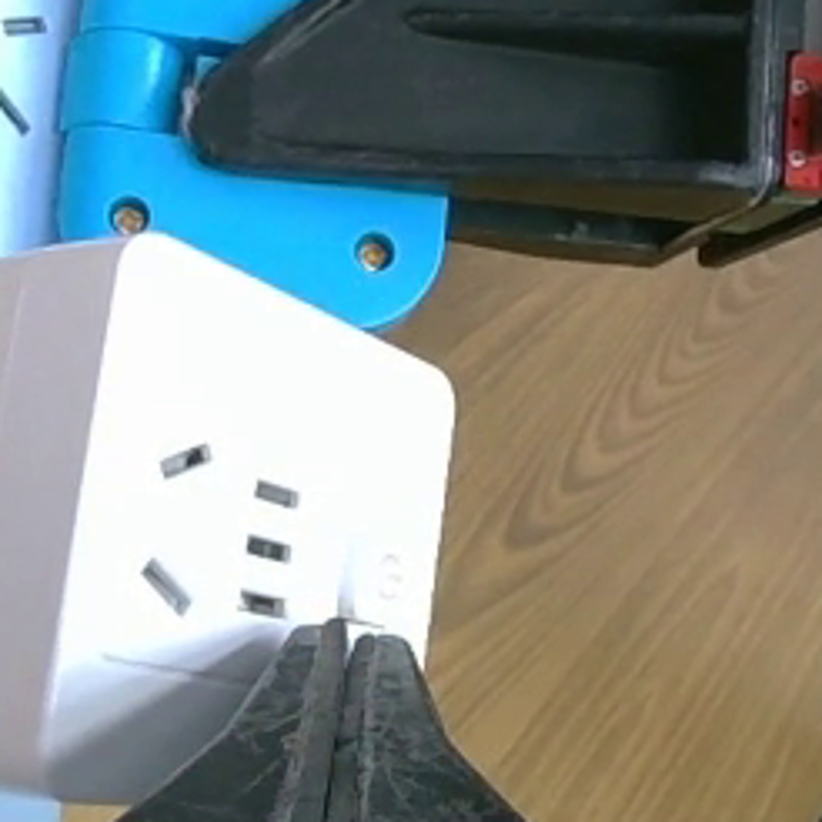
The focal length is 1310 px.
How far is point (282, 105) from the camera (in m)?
0.18
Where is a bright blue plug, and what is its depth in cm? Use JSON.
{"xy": [188, 65], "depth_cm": 19.3}
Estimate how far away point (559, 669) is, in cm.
34.5
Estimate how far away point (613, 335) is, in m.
0.37
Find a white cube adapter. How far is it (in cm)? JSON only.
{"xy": [108, 526], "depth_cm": 13.0}
